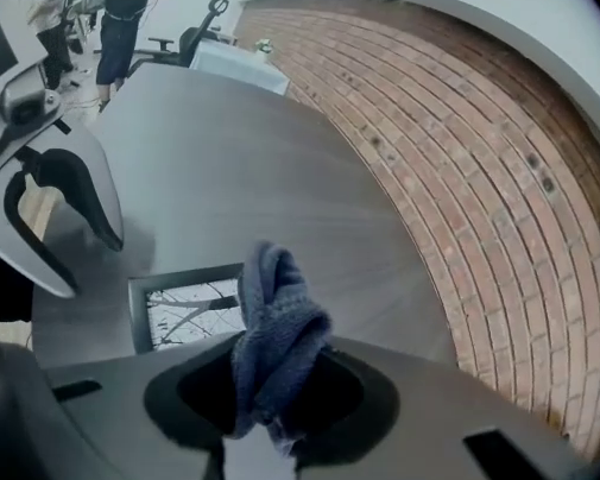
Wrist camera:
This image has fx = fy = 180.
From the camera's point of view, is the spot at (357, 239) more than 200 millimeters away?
Yep

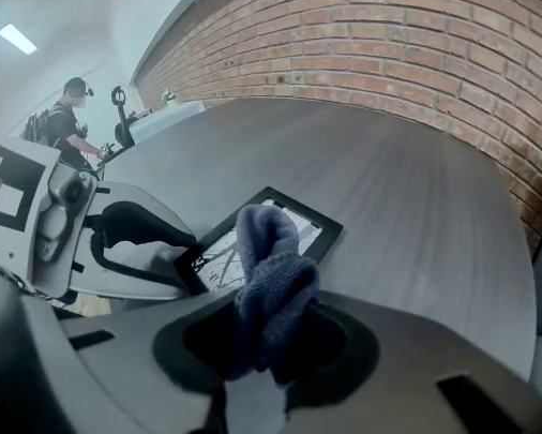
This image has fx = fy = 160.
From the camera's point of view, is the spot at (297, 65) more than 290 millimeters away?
Yep

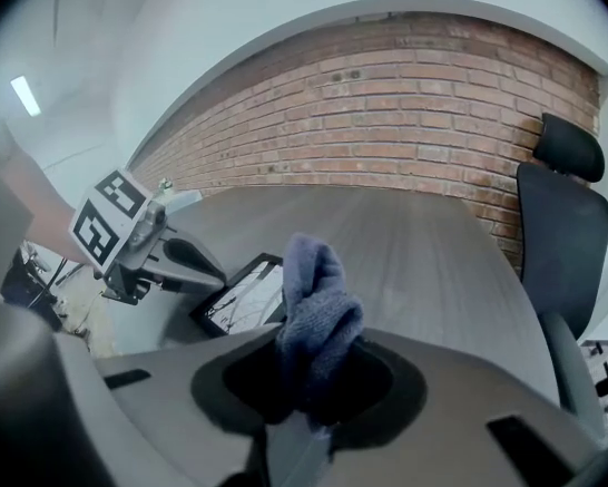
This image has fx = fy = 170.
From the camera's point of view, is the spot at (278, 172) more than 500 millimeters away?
Yep

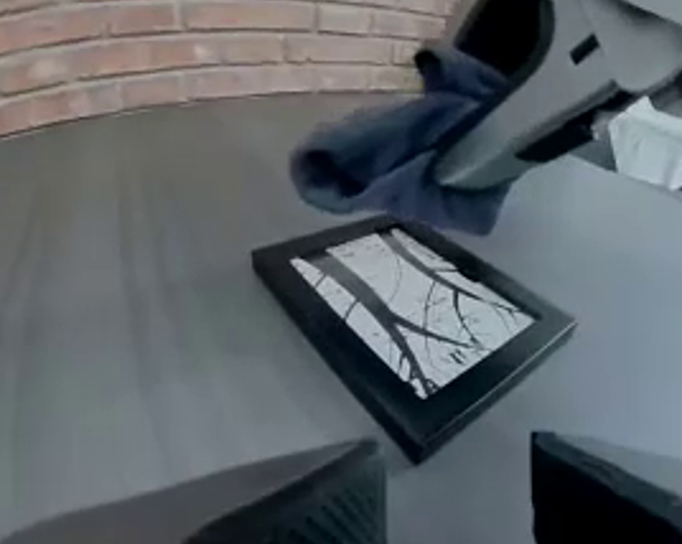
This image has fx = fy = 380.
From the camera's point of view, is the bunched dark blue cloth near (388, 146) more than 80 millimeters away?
Yep

